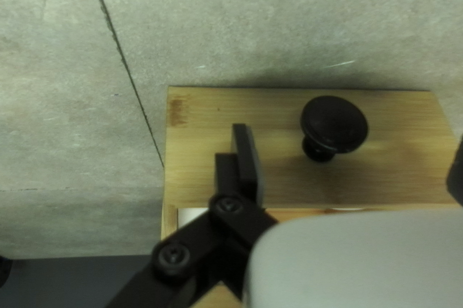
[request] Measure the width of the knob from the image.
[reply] Approximately 2.9 centimetres.
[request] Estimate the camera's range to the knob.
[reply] Approximately 16.6 centimetres.
